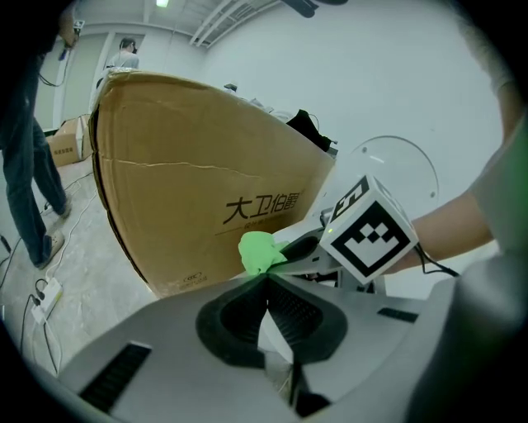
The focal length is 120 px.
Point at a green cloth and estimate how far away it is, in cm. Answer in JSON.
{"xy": [259, 250], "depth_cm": 18.3}
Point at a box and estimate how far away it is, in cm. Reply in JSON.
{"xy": [195, 168], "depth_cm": 18.6}
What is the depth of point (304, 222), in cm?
40.3
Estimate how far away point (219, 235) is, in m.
0.324
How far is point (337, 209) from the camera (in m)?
0.127
